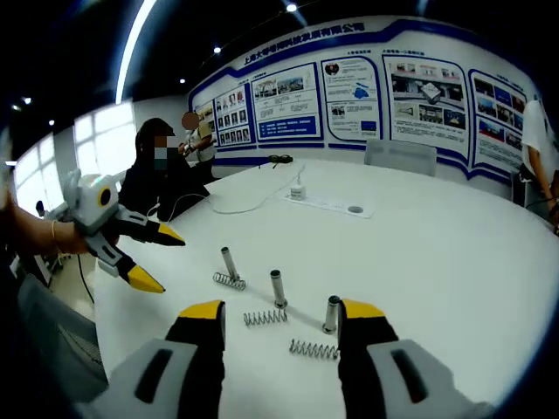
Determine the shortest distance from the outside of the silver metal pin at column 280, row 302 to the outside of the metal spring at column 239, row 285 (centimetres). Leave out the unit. 5.7
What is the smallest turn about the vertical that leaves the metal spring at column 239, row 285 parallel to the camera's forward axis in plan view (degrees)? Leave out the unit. 64
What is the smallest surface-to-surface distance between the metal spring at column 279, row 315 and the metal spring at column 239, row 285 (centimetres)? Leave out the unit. 4.7
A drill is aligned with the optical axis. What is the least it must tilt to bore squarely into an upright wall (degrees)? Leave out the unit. 24
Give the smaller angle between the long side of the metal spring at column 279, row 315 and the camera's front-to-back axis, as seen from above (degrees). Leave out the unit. 87
